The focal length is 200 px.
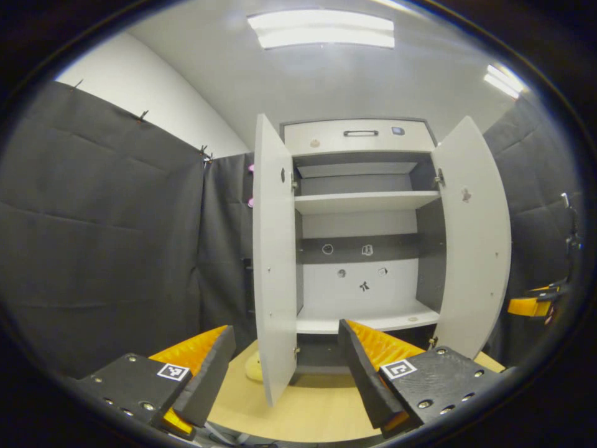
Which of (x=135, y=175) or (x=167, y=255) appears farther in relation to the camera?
(x=167, y=255)

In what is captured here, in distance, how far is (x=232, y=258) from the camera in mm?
913

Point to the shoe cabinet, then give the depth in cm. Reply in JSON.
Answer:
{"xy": [360, 236], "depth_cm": 59.3}

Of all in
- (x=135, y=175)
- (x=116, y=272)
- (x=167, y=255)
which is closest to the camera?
(x=116, y=272)

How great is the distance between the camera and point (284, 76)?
1.597 meters

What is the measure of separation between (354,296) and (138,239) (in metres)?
0.952

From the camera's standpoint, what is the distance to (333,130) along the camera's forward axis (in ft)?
1.332

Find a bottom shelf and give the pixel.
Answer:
(365,320)

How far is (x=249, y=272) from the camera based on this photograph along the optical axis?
897 mm

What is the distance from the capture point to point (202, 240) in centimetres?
93.8

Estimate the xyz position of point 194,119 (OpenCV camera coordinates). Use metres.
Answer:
(-1.143, -1.348, 1.726)

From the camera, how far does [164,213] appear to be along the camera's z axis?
88.8 centimetres

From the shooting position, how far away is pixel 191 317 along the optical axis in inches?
32.53

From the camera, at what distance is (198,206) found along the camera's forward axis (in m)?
0.972

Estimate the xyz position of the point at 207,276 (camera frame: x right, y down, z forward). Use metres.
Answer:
(-0.464, 0.307, 0.911)

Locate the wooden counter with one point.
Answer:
[310, 410]

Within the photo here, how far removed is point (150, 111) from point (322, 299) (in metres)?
2.051

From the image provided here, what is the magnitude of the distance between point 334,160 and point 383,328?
0.485 metres

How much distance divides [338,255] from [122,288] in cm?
90.0

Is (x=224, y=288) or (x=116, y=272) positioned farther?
(x=224, y=288)

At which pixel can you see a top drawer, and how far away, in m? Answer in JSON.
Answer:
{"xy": [360, 136], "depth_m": 0.389}
